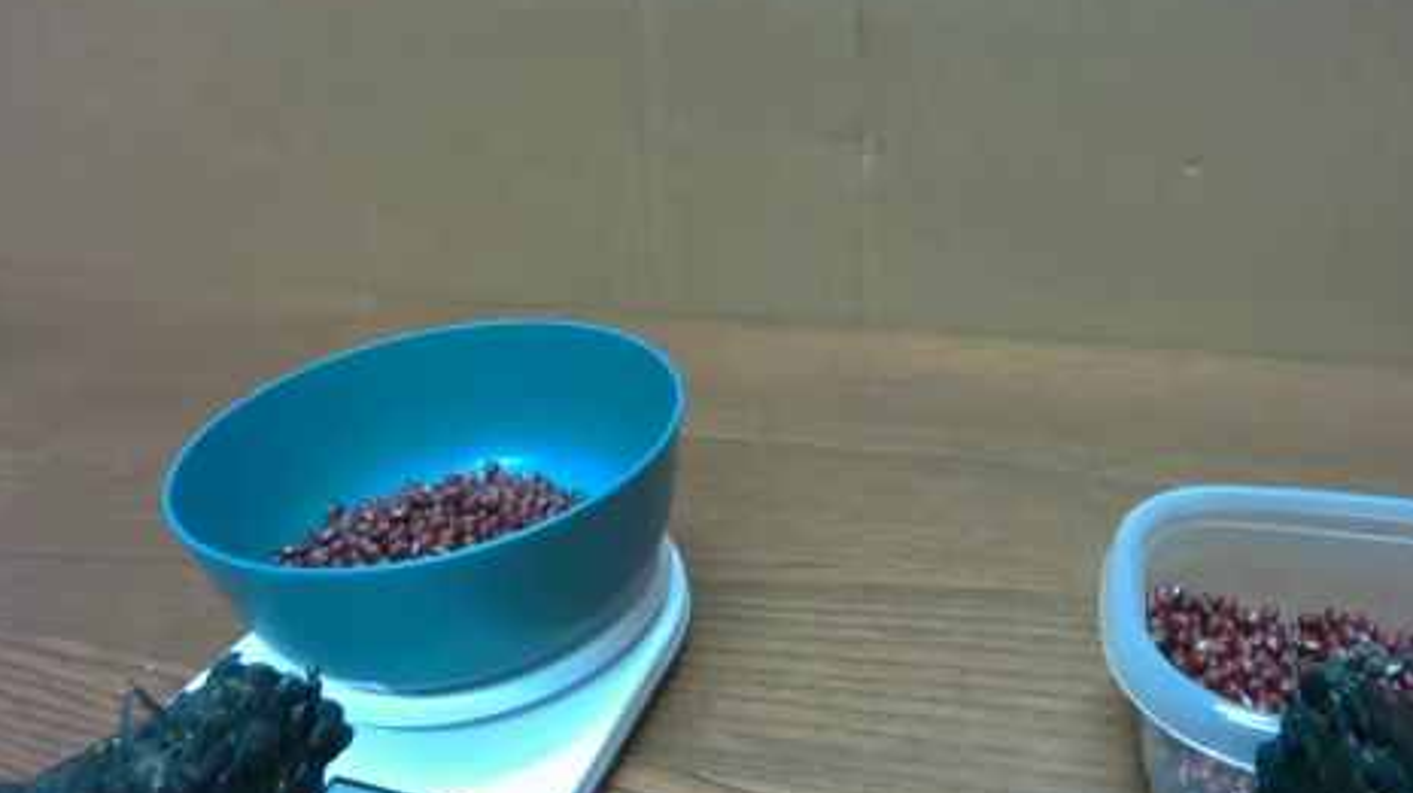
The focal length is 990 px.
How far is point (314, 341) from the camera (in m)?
0.67
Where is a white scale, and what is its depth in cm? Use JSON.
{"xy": [466, 773], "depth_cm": 29.8}
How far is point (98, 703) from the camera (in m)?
0.36
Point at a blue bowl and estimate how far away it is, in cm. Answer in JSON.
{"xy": [548, 396], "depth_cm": 40.7}
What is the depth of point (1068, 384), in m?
0.57
